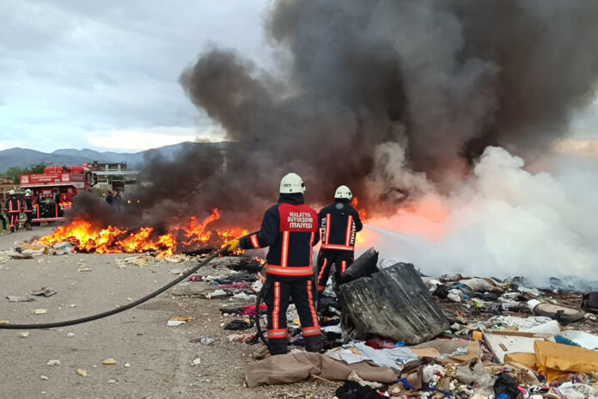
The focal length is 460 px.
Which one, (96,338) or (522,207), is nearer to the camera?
(96,338)

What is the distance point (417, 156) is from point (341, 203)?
8.26 meters

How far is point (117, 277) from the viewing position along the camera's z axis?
8539 millimetres

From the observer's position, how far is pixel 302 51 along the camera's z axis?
1546 centimetres

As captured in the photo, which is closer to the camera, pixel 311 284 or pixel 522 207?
pixel 311 284

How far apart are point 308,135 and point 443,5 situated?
562cm

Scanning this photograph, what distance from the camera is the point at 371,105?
14703 millimetres

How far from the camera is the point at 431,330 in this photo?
4.78 m

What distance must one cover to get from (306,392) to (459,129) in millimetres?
11393

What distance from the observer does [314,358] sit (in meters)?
3.89

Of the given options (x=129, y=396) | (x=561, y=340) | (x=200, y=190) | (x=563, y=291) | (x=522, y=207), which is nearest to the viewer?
(x=129, y=396)

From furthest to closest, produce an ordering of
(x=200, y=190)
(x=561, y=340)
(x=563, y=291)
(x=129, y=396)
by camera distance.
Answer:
(x=200, y=190) → (x=563, y=291) → (x=561, y=340) → (x=129, y=396)

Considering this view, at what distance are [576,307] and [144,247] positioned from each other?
937 centimetres

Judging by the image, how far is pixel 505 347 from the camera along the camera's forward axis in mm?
4199

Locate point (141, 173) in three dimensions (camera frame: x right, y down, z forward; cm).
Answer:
(-488, -81, 1414)

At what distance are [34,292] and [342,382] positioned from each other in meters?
5.58

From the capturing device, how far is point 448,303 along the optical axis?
22.2ft

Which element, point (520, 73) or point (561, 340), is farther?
point (520, 73)

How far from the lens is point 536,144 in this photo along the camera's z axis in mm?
14992

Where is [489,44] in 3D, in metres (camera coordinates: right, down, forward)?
(5.79, -4.72, 13.89)

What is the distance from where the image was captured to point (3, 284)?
7.71 m

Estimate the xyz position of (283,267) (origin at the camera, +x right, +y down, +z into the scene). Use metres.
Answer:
(-0.14, 0.64, 4.32)

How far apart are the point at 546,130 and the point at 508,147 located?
4.91 feet
